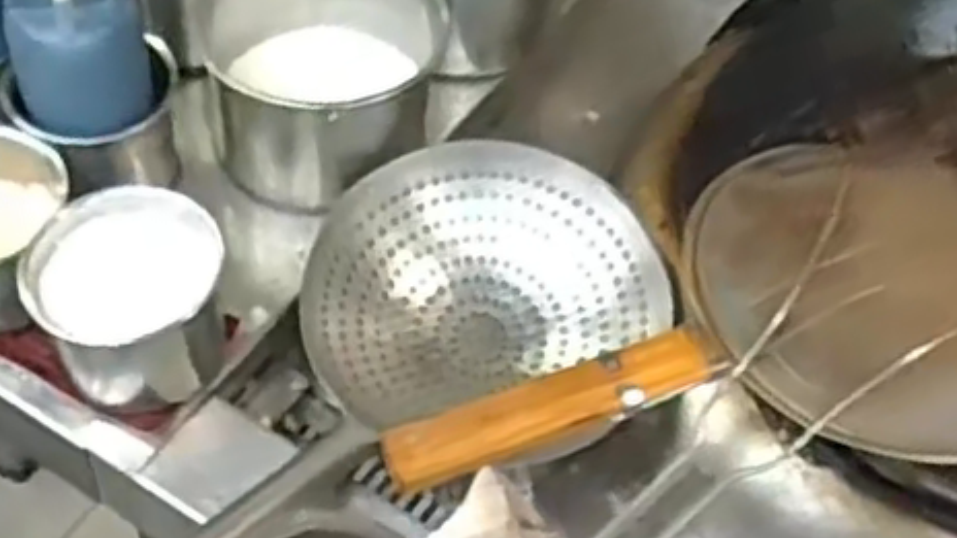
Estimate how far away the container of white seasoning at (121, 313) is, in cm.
81.6
